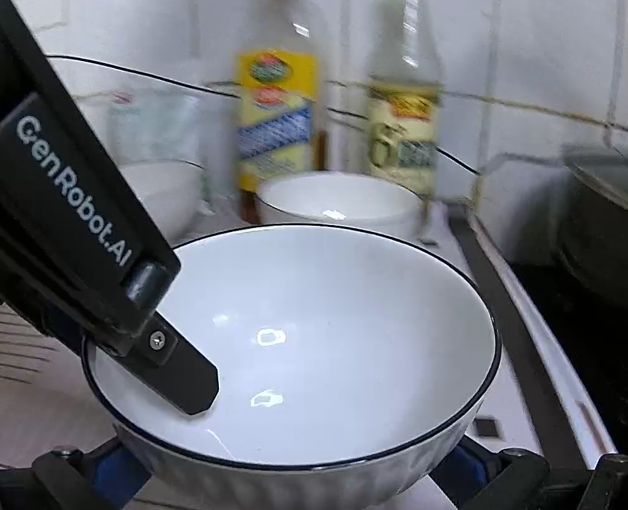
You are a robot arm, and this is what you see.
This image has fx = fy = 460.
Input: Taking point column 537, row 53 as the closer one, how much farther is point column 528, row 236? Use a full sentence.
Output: From the viewpoint, point column 528, row 236 is farther than point column 537, row 53 by approximately 3.0 inches.
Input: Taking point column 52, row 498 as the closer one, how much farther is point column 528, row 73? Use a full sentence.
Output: From the viewpoint, point column 528, row 73 is farther than point column 52, row 498 by approximately 13.1 inches.
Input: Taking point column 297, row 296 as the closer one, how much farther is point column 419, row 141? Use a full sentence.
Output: From the viewpoint, point column 419, row 141 is farther than point column 297, row 296 by approximately 7.4 inches.
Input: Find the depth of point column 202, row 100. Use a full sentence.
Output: The camera sees point column 202, row 100 at a depth of 16.5 inches.
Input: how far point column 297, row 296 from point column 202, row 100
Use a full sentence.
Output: Point column 297, row 296 and point column 202, row 100 sit about 12.5 inches from each other.
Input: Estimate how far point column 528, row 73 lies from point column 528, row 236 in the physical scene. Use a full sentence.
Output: The distance from point column 528, row 236 to point column 528, row 73 is 6.8 inches.
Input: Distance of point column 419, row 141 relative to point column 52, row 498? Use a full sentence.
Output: The direct distance between point column 52, row 498 and point column 419, row 141 works out to 13.7 inches.
